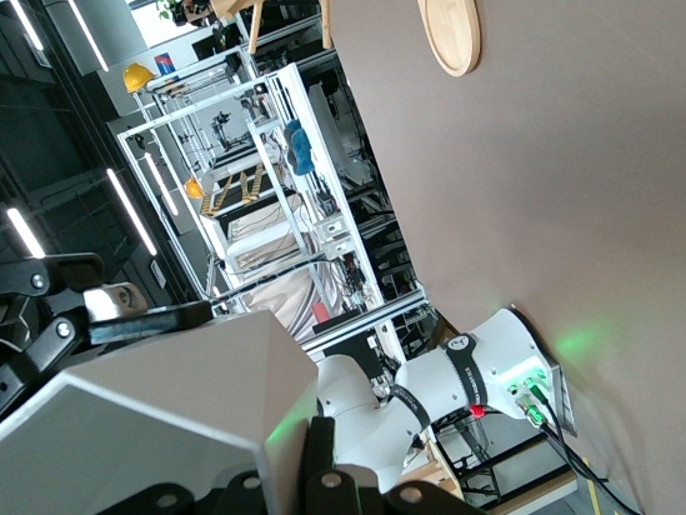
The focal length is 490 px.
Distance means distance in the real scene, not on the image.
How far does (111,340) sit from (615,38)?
0.433m

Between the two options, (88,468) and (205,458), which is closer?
(88,468)

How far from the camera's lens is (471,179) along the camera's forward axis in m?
0.799

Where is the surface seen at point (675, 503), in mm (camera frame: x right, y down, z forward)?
(427, 316, 617)

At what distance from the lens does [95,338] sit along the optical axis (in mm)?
205

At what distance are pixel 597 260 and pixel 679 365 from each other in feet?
0.438

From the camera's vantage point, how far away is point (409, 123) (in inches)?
38.16

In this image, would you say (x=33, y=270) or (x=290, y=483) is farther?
(x=33, y=270)

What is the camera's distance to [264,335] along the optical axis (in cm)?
17.0

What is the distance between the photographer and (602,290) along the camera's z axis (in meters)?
0.567

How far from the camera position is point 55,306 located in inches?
8.23

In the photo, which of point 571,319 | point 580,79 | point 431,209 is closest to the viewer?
point 580,79

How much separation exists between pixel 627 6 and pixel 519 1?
14.2 centimetres

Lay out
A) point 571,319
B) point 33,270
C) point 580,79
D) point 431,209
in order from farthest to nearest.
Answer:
point 431,209 > point 571,319 > point 580,79 > point 33,270

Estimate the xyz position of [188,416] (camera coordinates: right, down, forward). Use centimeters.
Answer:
(-3.9, 4.0, 12.0)

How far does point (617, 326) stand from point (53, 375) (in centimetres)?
57.9

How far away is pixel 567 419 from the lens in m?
0.843

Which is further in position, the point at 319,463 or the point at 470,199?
the point at 470,199

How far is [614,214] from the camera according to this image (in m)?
0.492

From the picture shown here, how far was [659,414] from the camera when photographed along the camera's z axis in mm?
564

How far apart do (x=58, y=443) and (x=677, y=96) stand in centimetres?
44.2

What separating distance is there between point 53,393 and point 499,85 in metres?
0.593

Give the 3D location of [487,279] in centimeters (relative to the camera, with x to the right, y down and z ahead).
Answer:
(27.4, 4.2, 92.0)
